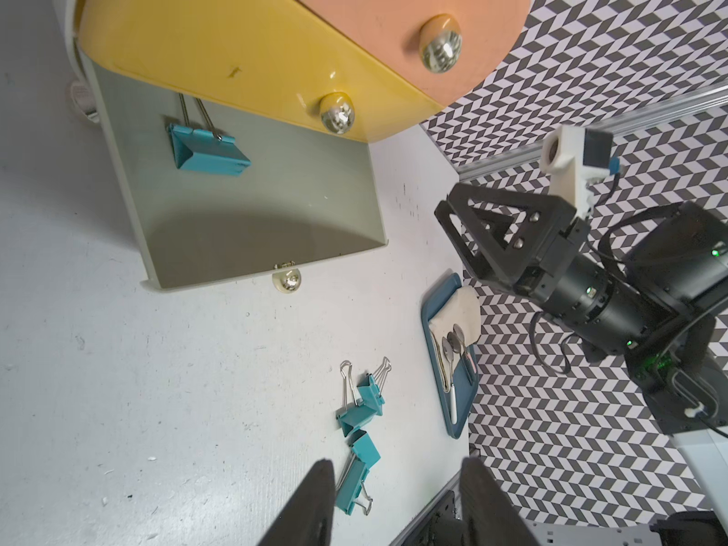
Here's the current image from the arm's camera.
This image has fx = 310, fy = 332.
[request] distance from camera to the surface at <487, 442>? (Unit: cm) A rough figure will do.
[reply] I'd estimate 79cm.
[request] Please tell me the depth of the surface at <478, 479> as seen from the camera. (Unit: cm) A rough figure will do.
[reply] Its depth is about 7cm.
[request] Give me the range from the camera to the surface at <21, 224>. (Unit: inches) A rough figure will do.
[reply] 7in from the camera.
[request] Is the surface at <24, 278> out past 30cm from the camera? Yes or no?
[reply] No
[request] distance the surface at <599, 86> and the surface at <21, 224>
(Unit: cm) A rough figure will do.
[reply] Around 85cm.
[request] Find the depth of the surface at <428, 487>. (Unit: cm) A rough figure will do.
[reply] Roughly 55cm.
